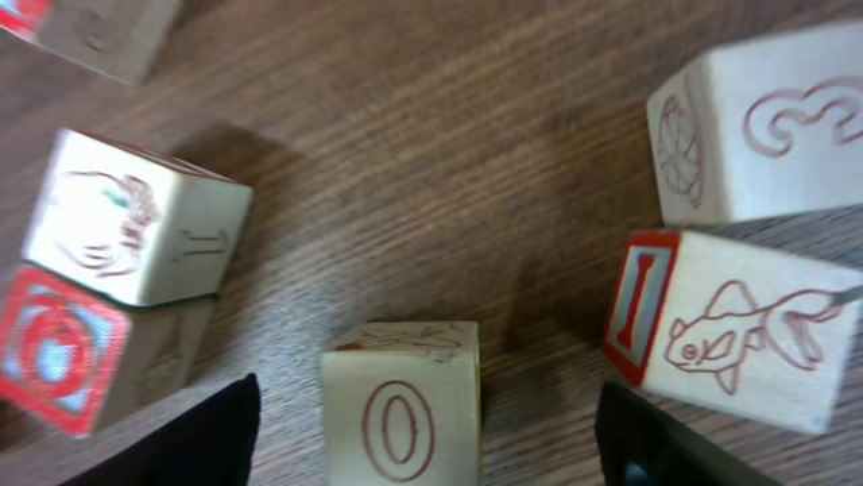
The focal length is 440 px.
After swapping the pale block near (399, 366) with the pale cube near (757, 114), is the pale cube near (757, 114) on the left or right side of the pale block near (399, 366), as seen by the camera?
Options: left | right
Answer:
left
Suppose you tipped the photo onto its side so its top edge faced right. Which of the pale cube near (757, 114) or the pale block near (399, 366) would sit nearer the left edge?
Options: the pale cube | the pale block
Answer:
the pale block
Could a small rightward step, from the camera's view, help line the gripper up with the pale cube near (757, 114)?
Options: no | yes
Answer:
yes
